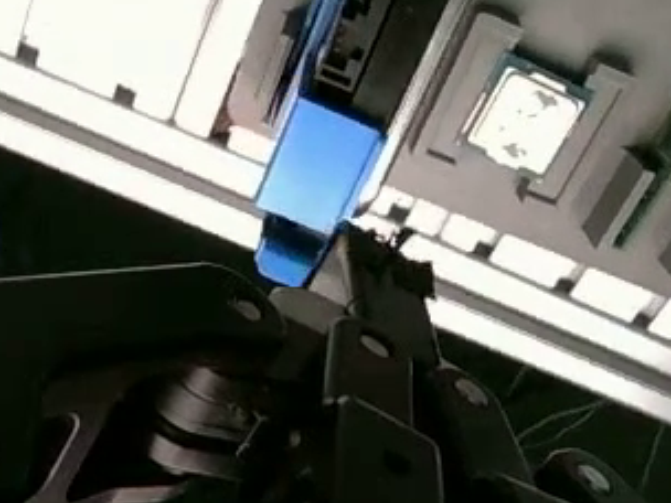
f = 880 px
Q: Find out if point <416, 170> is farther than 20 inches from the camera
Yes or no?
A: No
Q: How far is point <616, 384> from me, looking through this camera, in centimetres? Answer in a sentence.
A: In this image, the depth of point <616, 384> is roughly 39.7 centimetres.
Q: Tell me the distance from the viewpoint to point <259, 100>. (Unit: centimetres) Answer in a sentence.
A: The camera sees point <259, 100> at a depth of 33.8 centimetres.
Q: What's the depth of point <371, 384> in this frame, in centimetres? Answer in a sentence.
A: In this image, the depth of point <371, 384> is roughly 11.6 centimetres.
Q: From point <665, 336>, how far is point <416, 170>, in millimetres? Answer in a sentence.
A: The distance separating point <665, 336> and point <416, 170> is roughly 138 millimetres.
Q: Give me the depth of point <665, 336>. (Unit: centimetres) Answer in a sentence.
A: Point <665, 336> lies at roughly 38.8 centimetres from the camera.
